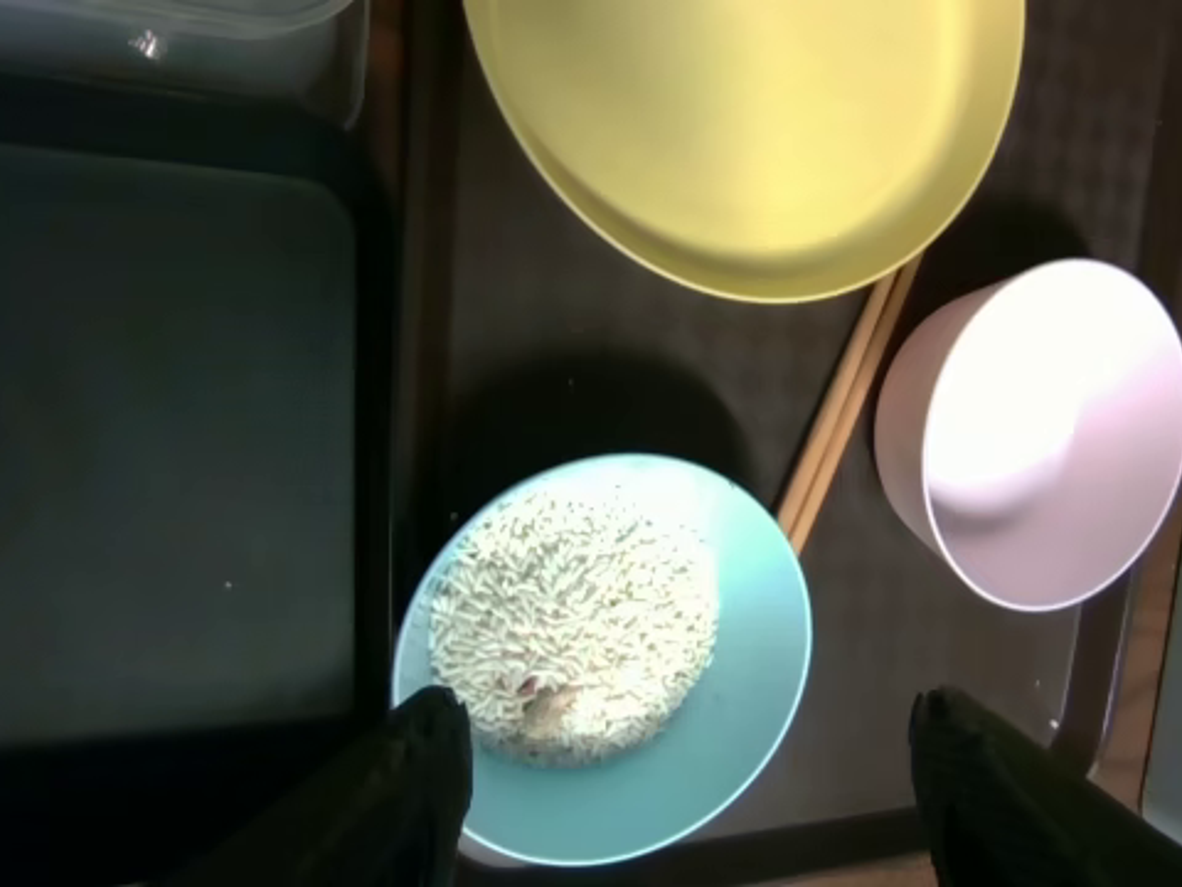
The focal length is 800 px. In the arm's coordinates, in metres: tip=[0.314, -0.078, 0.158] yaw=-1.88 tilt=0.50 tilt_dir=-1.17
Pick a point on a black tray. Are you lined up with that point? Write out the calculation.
Black tray: pixel (75, 809)
Going straight down, the gripper lands at: (479, 483)
Offset right in the image ≈ -0.111 m
Offset up in the image ≈ -0.085 m
Image right, in the arm's axes = (cos(yaw), sin(yaw)) = (cos(-1.88), sin(-1.88)) = (-0.304, -0.953)
Image up, in the arm's axes = (-sin(yaw), cos(yaw)) = (0.953, -0.304)
Move = offset right × image right + offset up × image up = -0.111 × (-0.304, -0.953) + (-0.085) × (0.953, -0.304) = (-0.047, 0.132) m
Goal = tip + move = (0.314, -0.078) + (-0.047, 0.132) = (0.267, 0.054) m
Length of the move = √((-0.047)² + 0.132²) = 0.140 m
Lined up (within 0.02 m)? 0.140 ≥ 0.02, so no
